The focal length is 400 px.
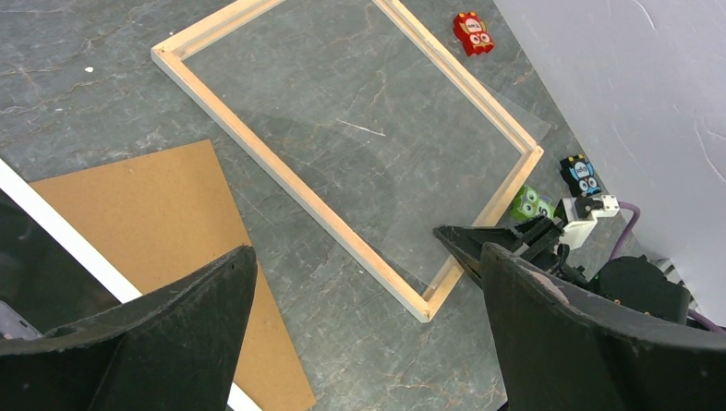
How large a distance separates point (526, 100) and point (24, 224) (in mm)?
678

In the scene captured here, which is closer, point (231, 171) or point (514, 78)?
point (231, 171)

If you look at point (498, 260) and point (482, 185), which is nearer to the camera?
point (498, 260)

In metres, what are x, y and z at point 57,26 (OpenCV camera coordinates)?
(-0.324, -0.191, 0.427)

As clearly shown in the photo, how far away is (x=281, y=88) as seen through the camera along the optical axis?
49.9 centimetres

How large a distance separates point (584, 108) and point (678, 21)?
0.580 feet

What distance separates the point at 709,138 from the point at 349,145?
0.513 meters

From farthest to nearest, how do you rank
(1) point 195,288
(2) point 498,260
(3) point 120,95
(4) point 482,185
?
(4) point 482,185 > (3) point 120,95 > (2) point 498,260 > (1) point 195,288

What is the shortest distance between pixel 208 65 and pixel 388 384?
42.1 cm

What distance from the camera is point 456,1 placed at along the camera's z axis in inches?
26.33

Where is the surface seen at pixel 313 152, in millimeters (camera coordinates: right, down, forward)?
(-60, -64, 489)

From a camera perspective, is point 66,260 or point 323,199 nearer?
point 66,260

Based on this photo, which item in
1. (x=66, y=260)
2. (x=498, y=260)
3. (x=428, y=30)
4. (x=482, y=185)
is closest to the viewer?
(x=498, y=260)

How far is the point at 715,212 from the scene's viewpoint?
581 mm

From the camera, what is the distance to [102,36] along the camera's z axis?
441 millimetres

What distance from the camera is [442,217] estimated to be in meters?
0.528

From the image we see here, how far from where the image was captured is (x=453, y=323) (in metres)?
0.488

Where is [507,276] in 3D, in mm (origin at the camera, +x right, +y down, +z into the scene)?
(43, 21, 119)

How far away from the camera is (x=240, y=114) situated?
1.542 ft

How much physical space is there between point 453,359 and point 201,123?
1.317 feet

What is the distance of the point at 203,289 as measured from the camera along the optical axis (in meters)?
0.102

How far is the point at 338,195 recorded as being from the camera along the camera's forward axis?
0.484 meters

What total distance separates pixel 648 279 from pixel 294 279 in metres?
0.330
